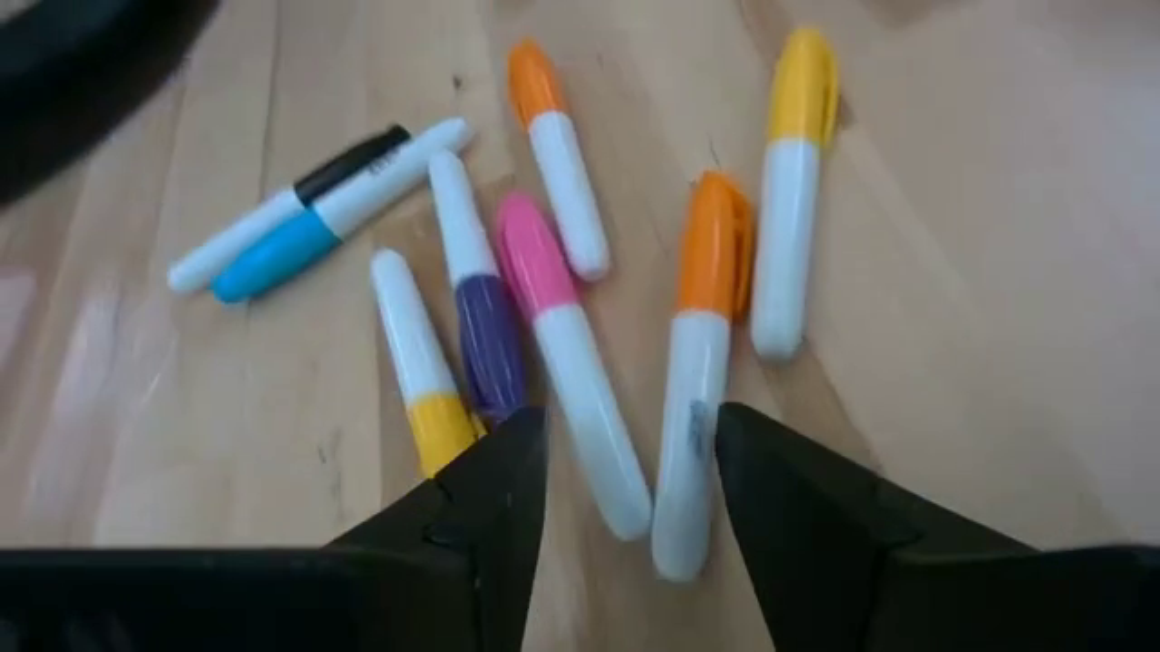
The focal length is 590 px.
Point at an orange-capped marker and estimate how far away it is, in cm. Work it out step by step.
Location: (718, 229)
Edges: (672, 580), (728, 178)
Size in the image = √((728 - 672)² + (580 - 178)²) = 406 px
True size ≈ 8.7 cm
Distance = focal length · true size / size in the image = 590 · 8.7 / 406 = 12.6 cm
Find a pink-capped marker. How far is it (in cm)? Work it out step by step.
Location: (537, 274)
Edges: (549, 376), (599, 355)
Size in the image = √((599 - 549)² + (376 - 355)²) = 54 px
True size ≈ 1.2 cm
Distance = focal length · true size / size in the image = 590 · 1.2 / 54 = 13.1 cm
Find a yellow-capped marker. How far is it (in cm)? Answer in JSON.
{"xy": [803, 96], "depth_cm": 13.9}
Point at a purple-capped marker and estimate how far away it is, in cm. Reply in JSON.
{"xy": [490, 319], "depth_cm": 13.6}
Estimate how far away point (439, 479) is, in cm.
7.4
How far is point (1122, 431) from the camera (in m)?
0.099
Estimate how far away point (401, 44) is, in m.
0.214
